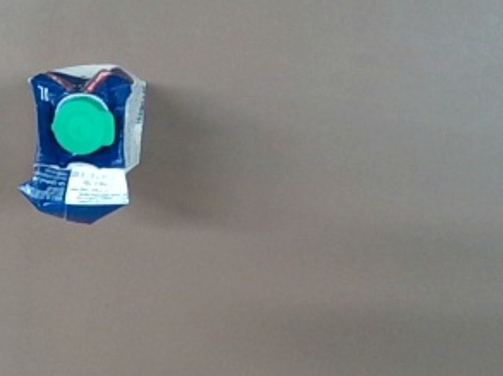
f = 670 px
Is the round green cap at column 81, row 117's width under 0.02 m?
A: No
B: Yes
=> A
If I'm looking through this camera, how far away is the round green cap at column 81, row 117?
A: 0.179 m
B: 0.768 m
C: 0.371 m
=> C
